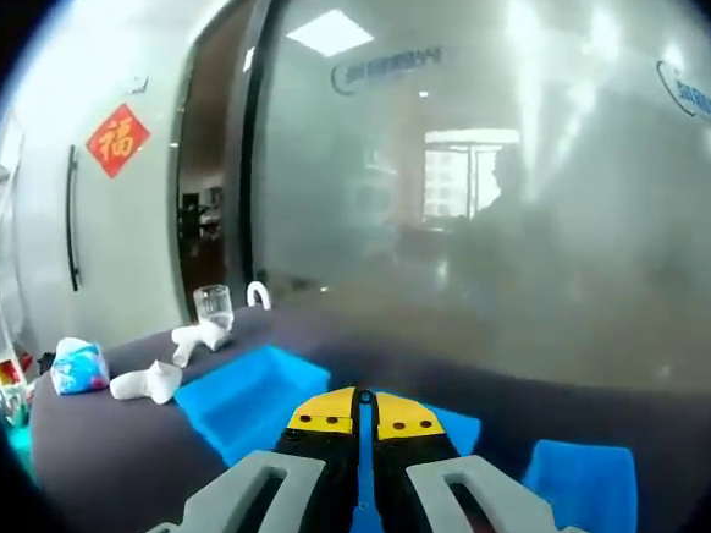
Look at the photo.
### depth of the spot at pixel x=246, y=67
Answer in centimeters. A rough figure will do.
about 55 cm

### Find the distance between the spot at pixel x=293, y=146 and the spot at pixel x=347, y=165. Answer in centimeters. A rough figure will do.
about 17 cm

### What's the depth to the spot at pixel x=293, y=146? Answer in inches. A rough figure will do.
about 22 in

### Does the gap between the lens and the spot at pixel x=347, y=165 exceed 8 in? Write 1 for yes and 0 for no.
1

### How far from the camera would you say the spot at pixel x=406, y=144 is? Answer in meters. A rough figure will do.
about 0.40 m

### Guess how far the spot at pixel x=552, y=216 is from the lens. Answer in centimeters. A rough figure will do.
about 28 cm

